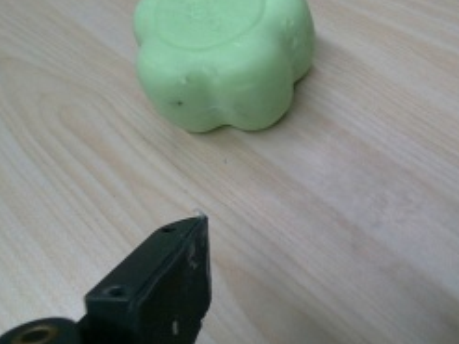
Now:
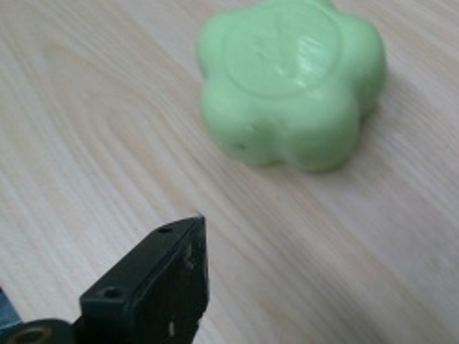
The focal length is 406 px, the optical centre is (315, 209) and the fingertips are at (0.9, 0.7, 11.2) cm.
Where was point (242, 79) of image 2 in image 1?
[173, 38]
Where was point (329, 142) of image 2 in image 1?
[259, 85]
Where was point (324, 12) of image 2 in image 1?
out of view
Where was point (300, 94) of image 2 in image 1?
[227, 43]
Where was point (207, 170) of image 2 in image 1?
[155, 145]
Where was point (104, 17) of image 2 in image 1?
[55, 29]
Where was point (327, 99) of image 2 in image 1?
[253, 45]
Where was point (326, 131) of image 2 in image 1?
[253, 73]
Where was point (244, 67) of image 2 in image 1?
[175, 28]
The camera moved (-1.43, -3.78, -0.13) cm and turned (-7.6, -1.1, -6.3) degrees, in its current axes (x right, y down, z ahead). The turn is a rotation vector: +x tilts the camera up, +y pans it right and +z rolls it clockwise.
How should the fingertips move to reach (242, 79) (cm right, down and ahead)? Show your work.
In image 1: (173, 38)
Lens distortion: small
With the camera's turn undone = (173, 38) rotated by (7.6, 1.1, 6.3) degrees = (196, -44)
Parallax in y = -44 − 79 = -123 px
Pixels from centre = -44 − 209 = -253 px
Depth = (focal length × move down − pixels from centre × move ahead) / parallax = (406 × (-3.78) − (-253) × (-0.13)) / (-123) = (-1534.68 − 32.89) / (-123) = -1567.57 / (-123) = 12.7 cm
Right of the camera = (x − centre x) × depth / focal length = (242 − 315) × 12.7 / 406 = -2.3 cm
Down from the camera = (y − centre y) × depth / focal length = (79 − 209) × 12.7 / 406 = -4.1 cm
Offset = (right, down, depth) − fingertips = (-2.3, -4.1, 12.7) − (0.9, 0.7, 11.2) = (-3.2, -4.8, 1.5) cm
Would closing now pinch that exact spot? no
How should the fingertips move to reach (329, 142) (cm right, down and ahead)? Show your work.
In image 1: (259, 85)
Lens distortion: small
With the camera's turn undone = (259, 85) rotated by (7.6, 1.1, 6.3) degrees = (282, 18)
Parallax in y = 18 − 142 = -124 px
Pixels from centre = 18 − 209 = -191 px
Depth = (focal length × move down − pixels from centre × move ahead) / parallax = (406 × (-3.78) − (-191) × (-0.13)) / (-124) = (-1534.68 − 24.83) / (-124) = -1559.51 / (-124) = 12.6 cm
Right of the camera = (x − centre x) × depth / focal length = (329 − 315) × 12.6 / 406 = 0.4 cm
Down from the camera = (y − centre y) × depth / focal length = (142 − 209) × 12.6 / 406 = -2.1 cm
Offset = (right, down, depth) − fingertips = (0.4, -2.1, 12.6) − (0.9, 0.7, 11.2) = (-0.5, -2.8, 1.4) cm
Would closing now pinch that exact spot? no
